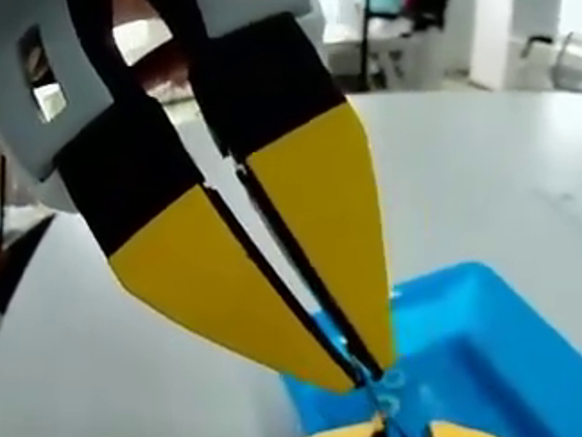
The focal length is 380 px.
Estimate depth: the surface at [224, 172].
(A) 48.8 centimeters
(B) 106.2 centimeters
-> (A)
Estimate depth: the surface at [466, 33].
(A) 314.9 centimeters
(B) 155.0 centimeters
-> (A)
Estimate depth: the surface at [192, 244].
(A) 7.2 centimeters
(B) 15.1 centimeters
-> (A)
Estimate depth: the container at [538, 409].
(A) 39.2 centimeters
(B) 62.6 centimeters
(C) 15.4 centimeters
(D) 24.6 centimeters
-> (C)
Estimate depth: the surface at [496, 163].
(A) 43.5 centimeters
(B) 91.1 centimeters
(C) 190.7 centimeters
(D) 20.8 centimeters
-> (A)
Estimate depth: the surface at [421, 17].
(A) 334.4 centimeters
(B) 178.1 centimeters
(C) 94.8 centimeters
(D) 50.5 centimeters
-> (B)
